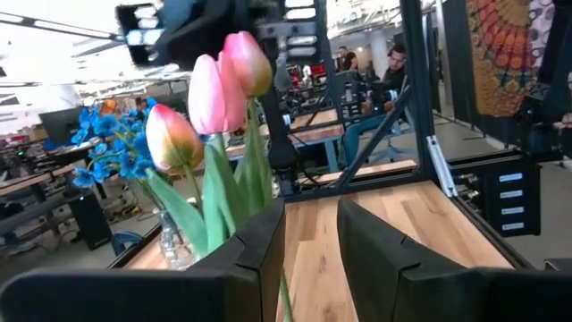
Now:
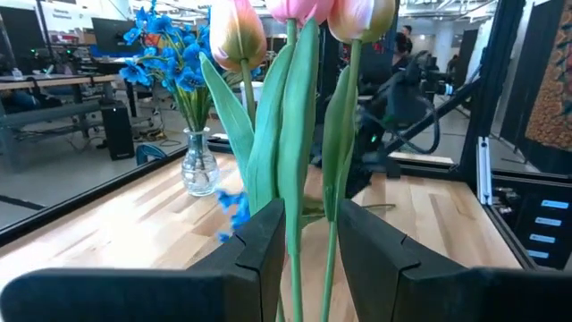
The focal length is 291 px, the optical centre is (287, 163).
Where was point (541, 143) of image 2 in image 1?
[492, 116]
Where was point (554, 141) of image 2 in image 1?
[503, 111]
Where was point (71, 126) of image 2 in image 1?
[38, 228]
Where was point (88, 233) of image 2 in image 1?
out of view
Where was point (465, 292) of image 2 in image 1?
on the gripper
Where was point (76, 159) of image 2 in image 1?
[51, 260]
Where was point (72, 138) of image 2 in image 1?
[42, 240]
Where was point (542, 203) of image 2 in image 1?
[500, 179]
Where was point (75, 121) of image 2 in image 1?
[42, 221]
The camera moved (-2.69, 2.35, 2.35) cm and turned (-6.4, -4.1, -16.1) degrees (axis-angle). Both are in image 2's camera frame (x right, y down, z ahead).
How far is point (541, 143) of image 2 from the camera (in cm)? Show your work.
Match in image 1: (492, 116)
Lens distortion: small
Without the rotation = (492, 116) rotated by (6.4, 4.1, 16.1) degrees = (538, 145)
Disparity in x = 538 - 541 = -3 px, too small to triangulate
Depth by eye ≈ 313.3 cm
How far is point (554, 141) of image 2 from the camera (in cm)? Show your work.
Match in image 1: (503, 111)
Lens distortion: small
Without the rotation = (503, 111) rotated by (6.4, 4.1, 16.1) degrees = (552, 143)
Disparity in x = 552 - 554 = -2 px, too small to triangulate
Depth by eye ≈ 296.3 cm
